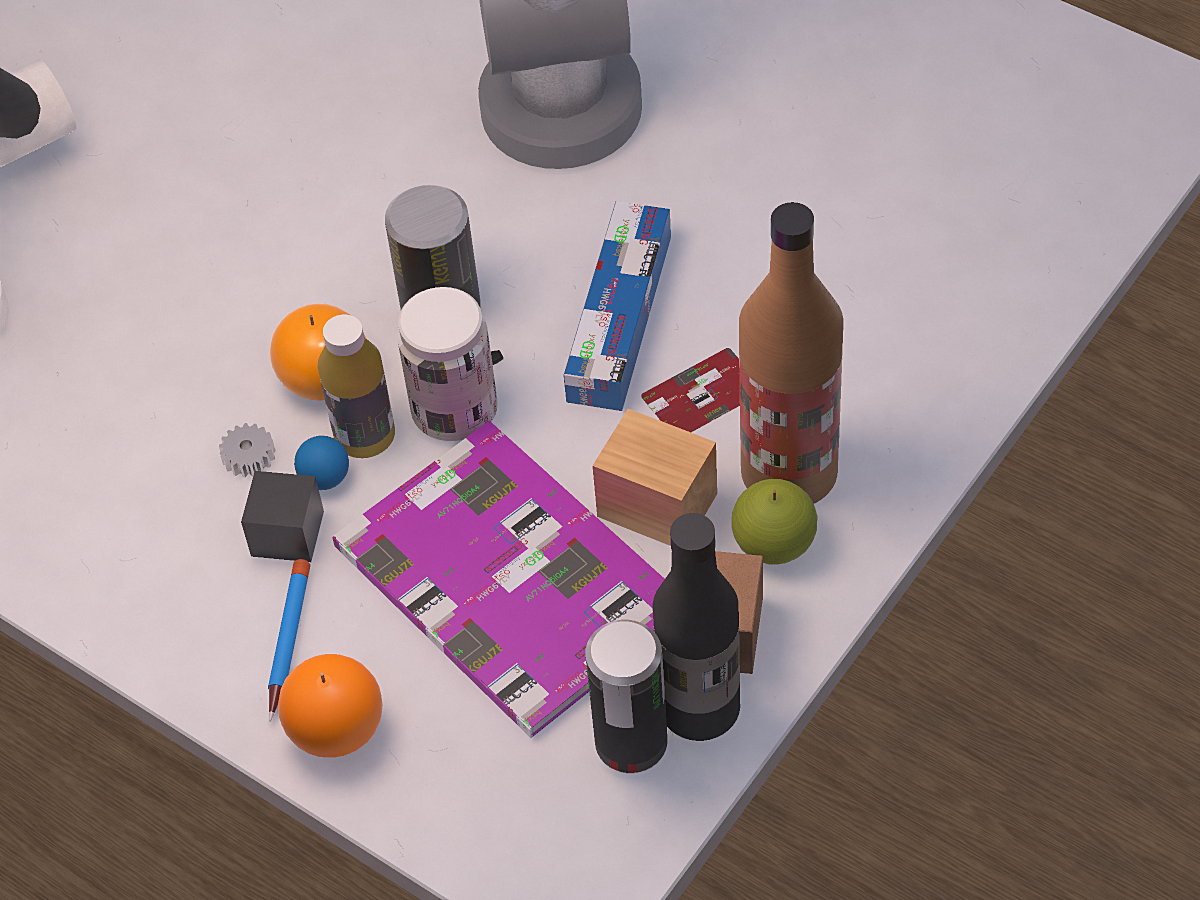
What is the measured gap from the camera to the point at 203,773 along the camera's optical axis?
294.8 centimetres

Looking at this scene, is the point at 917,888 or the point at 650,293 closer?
the point at 650,293

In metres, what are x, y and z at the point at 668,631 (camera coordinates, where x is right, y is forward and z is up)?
(0.047, 1.812, -0.125)

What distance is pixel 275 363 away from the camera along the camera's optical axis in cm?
208.5

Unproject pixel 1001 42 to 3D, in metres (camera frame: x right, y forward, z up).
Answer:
(0.353, 2.311, 0.359)

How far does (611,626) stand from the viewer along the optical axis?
71.83 inches

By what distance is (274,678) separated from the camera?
1.955 metres

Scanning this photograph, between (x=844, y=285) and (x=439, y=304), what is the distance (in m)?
0.355

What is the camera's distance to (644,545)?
79.64 inches

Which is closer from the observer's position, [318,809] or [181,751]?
[318,809]

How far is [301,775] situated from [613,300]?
1.536ft

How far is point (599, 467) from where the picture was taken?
6.506ft

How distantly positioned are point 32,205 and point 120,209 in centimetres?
7.8

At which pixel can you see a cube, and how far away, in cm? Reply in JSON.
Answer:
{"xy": [282, 516], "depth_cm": 199.8}

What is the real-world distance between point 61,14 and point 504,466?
0.674m

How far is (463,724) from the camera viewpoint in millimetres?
1939

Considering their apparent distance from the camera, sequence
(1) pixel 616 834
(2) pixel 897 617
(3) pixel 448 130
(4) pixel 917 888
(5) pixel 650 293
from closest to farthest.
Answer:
1. (1) pixel 616 834
2. (5) pixel 650 293
3. (3) pixel 448 130
4. (4) pixel 917 888
5. (2) pixel 897 617

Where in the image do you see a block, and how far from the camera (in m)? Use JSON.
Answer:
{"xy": [653, 475], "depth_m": 1.976}

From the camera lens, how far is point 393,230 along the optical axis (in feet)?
6.765
